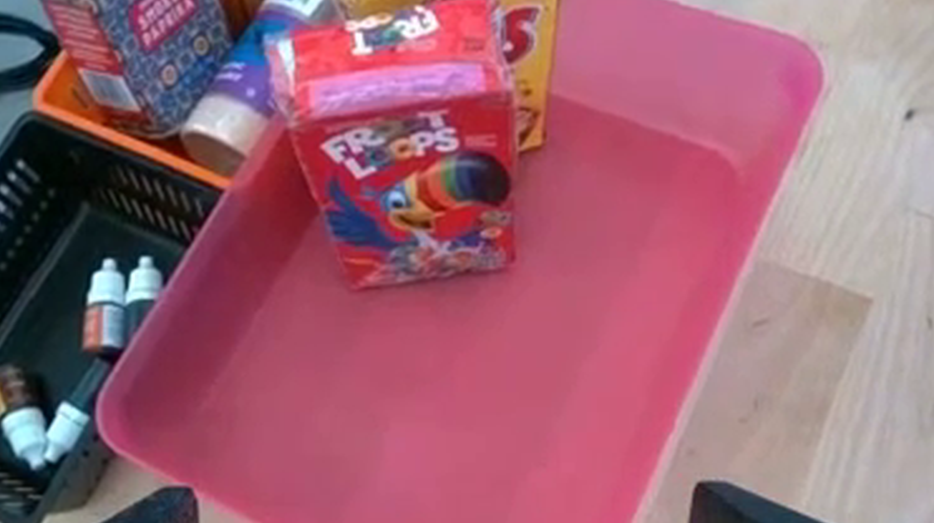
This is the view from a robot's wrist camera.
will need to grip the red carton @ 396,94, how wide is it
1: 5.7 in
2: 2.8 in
2
